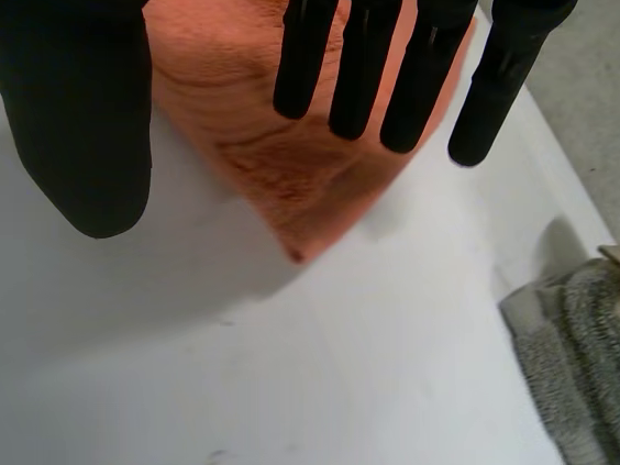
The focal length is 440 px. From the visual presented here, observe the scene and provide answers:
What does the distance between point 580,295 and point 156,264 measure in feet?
0.71

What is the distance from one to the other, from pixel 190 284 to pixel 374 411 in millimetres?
79

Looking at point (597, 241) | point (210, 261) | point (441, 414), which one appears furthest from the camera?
point (597, 241)

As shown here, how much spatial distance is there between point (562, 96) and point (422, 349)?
1.673ft

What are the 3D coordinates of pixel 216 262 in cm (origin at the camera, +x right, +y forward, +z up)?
(-2.9, 13.3, -0.9)

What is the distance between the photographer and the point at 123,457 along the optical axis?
3.98 inches

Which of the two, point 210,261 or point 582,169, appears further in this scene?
point 582,169

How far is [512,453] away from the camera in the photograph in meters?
0.20

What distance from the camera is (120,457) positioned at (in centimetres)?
10.1

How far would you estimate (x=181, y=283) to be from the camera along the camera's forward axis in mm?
123

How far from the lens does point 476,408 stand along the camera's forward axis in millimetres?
193

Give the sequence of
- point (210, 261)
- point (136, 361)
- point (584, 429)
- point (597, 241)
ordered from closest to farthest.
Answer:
point (136, 361)
point (210, 261)
point (584, 429)
point (597, 241)

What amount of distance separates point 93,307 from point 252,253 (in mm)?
52

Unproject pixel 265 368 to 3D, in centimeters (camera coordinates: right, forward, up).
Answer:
(-1.3, 13.0, -4.0)

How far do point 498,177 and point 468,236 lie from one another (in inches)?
4.10

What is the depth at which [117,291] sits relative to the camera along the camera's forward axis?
0.11m

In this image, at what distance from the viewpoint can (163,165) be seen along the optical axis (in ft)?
0.44

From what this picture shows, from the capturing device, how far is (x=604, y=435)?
0.22m

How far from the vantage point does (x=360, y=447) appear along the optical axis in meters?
0.14

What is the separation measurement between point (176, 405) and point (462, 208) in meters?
0.21

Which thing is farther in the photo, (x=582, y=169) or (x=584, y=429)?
(x=582, y=169)

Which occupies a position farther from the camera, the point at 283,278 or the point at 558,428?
the point at 558,428

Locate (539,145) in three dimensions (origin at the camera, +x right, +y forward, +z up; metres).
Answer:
(0.253, 0.476, 0.096)
